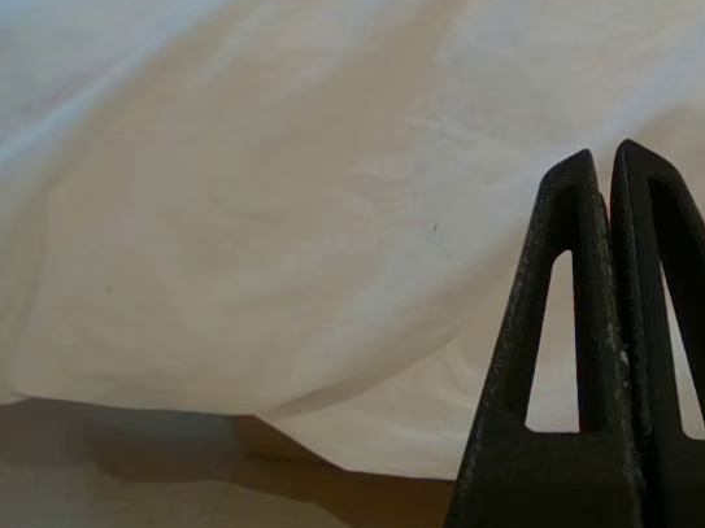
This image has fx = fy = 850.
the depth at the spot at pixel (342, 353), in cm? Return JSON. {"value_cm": 51.8}
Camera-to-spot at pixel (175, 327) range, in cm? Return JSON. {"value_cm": 55.0}
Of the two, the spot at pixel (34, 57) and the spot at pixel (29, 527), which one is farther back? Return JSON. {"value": "spot at pixel (29, 527)"}
